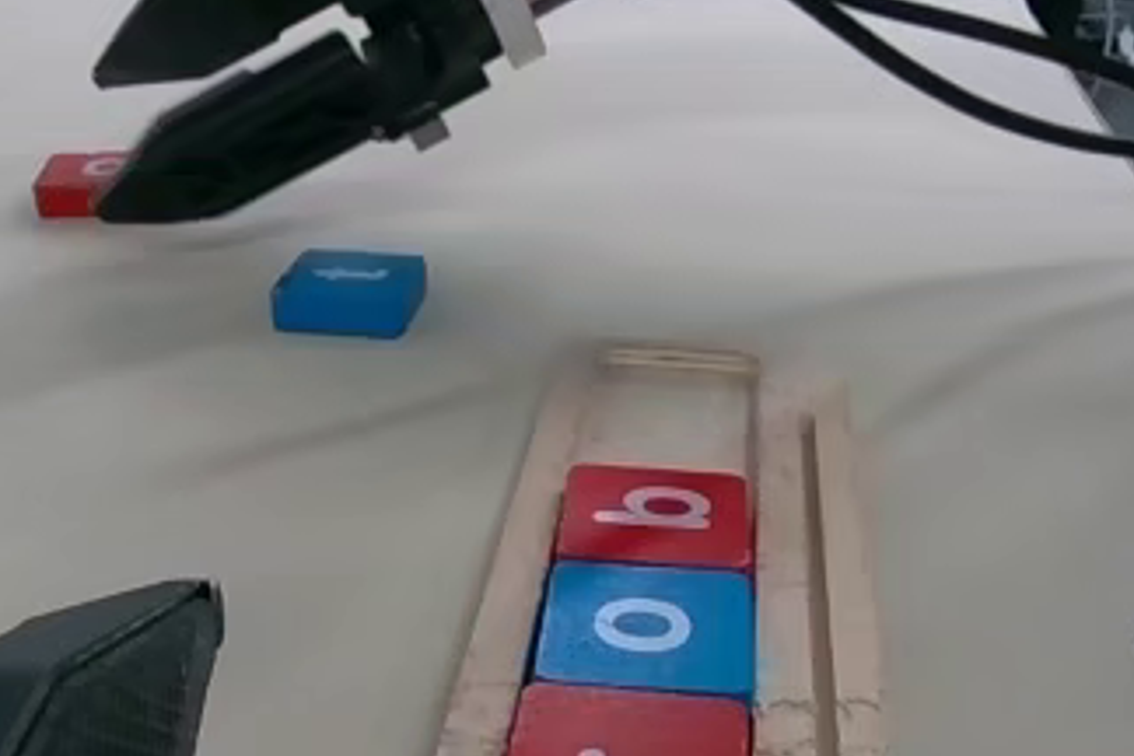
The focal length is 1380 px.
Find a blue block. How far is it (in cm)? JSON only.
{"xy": [656, 631], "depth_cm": 19.1}
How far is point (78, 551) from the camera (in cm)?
23.0
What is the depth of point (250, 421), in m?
0.28
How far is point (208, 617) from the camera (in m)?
0.10
